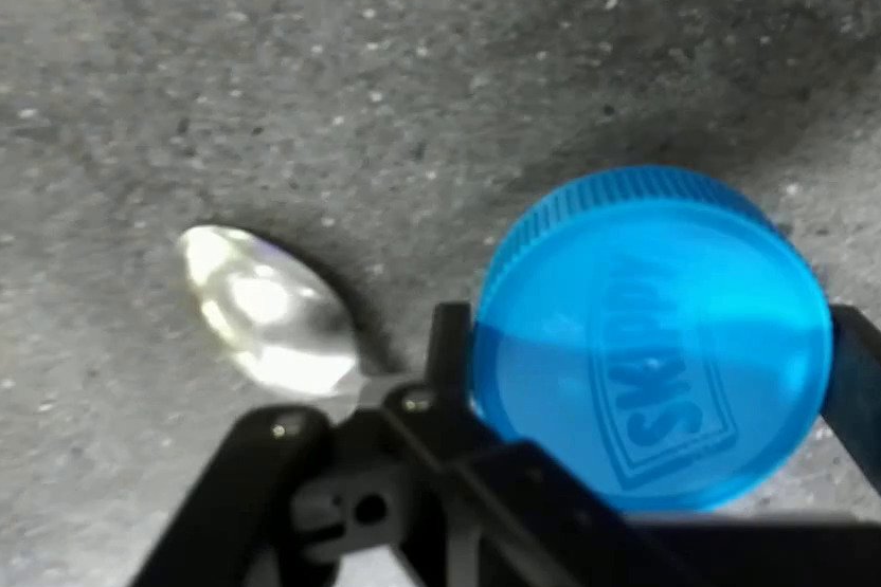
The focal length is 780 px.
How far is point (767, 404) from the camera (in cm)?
15.3
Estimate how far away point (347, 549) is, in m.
0.117
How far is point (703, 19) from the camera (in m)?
0.174
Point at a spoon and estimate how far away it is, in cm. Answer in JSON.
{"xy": [271, 308], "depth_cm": 20.1}
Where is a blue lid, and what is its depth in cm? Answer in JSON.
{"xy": [652, 342], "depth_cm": 15.1}
